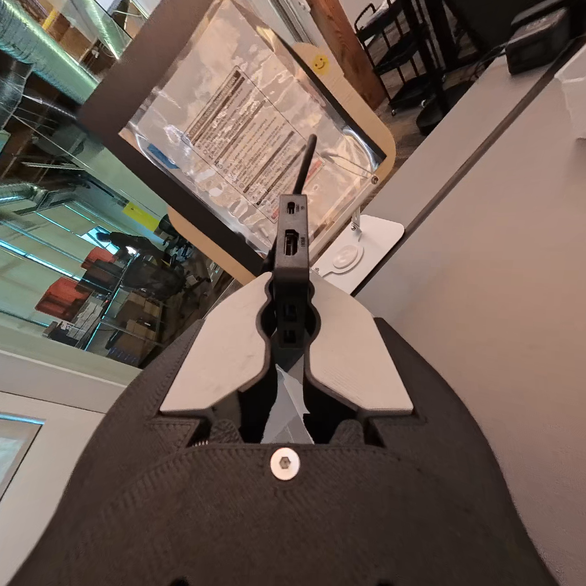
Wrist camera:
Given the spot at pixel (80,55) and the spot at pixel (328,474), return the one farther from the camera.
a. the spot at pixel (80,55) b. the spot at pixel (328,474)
a. the spot at pixel (80,55)
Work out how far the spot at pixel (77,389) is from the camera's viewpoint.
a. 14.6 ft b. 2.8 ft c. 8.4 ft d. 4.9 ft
c. 8.4 ft
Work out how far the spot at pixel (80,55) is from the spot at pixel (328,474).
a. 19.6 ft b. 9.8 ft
a. 19.6 ft
